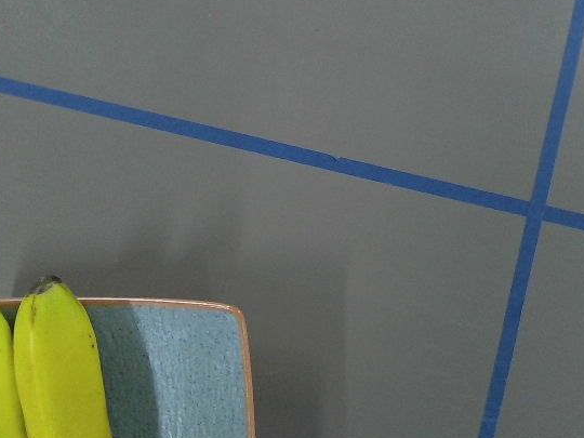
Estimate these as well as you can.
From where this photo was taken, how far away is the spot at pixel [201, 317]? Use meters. around 0.263 m
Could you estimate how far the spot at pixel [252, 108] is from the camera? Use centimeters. around 33.1 cm
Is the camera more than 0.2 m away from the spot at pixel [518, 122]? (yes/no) yes
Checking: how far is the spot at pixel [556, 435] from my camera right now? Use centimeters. around 31.1 cm
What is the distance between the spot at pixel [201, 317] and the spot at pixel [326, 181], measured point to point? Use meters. around 0.121 m
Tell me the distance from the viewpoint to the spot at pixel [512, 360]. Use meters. around 0.315 m
